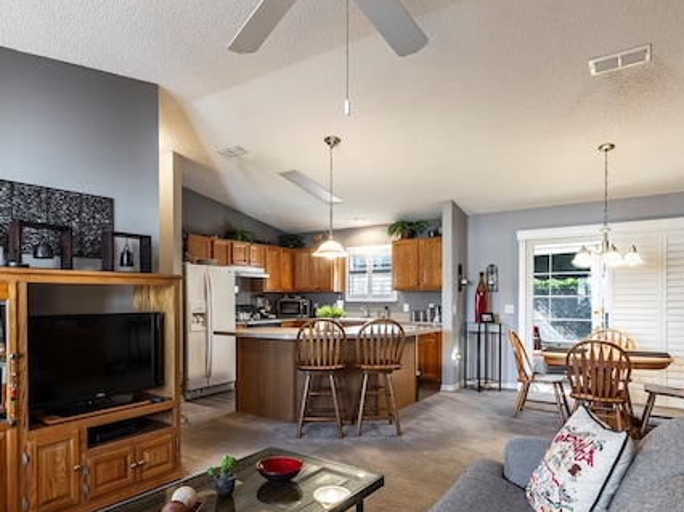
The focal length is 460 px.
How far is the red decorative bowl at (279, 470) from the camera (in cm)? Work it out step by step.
Edges: (256, 467), (302, 467)
Actual size ≈ 20.3 cm
Size in pixels = 302 - 256 = 46 px
Distance from the camera = focal length × actual size / size in pixels = 460 × 20.3 / 46 = 203.0 cm
